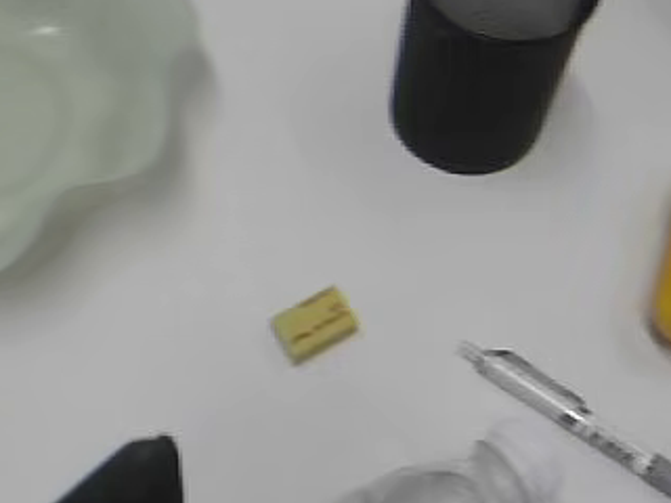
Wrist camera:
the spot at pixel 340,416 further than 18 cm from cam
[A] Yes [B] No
A
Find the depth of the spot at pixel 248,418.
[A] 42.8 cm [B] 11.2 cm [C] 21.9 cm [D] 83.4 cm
A
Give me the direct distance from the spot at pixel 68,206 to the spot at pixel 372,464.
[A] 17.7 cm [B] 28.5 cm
A
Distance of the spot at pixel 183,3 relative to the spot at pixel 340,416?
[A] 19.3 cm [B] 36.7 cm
A
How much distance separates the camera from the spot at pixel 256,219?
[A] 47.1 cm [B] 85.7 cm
A
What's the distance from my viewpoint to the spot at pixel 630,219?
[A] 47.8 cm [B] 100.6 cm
A
